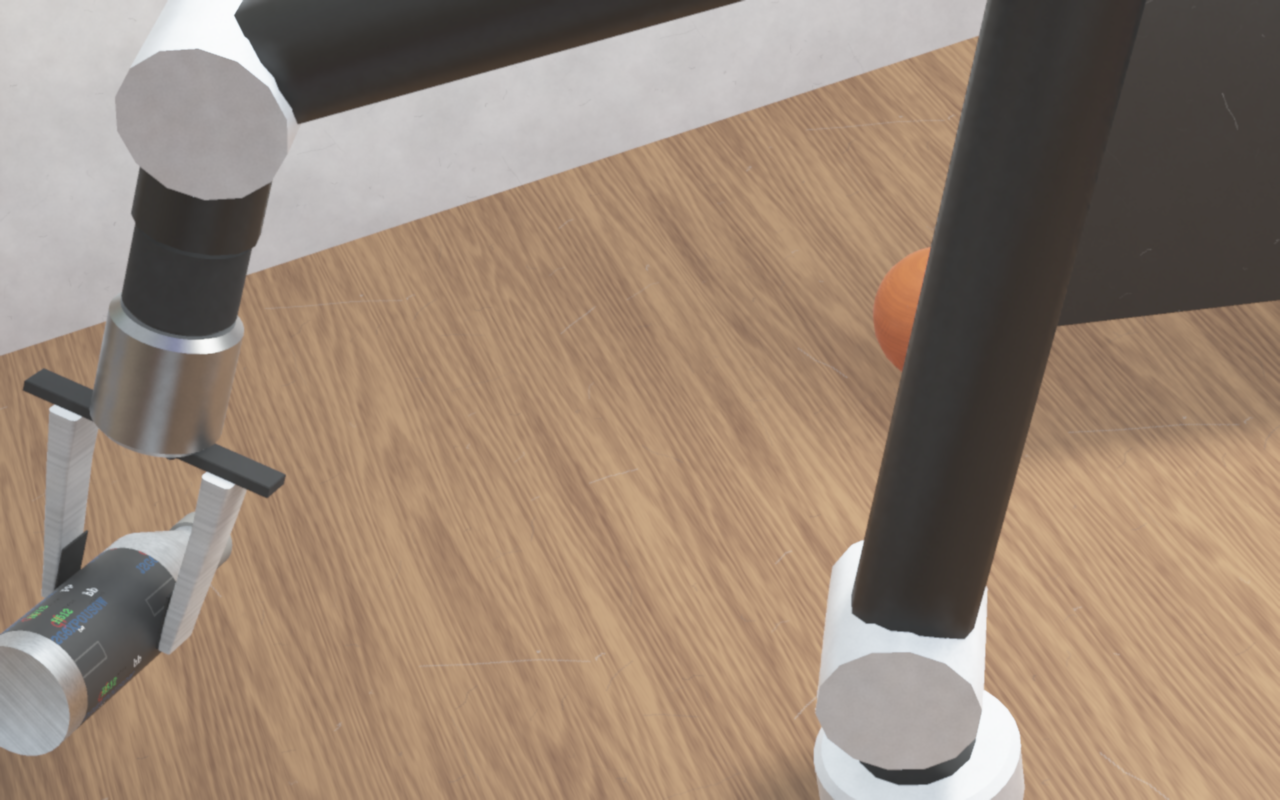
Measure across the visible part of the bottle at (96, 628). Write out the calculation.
Actual size ≈ 5.3 cm
Opposite edges: (59, 586), (137, 673)
Apparent size = √((137 − 59)² + (673 − 586)²) = 117 px
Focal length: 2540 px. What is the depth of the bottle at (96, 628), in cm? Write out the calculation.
Depth = focal length × actual size ÷ apparent size = 2540 × 5.3 ÷ 117 = 115.1 cm
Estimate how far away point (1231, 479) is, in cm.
132.8
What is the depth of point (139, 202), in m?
1.069
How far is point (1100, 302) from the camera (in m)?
1.277
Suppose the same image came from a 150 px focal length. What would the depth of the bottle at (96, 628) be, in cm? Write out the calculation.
Depth = focal length × actual size ÷ apparent size = 150 × 5.3 ÷ 117 = 6.8 cm
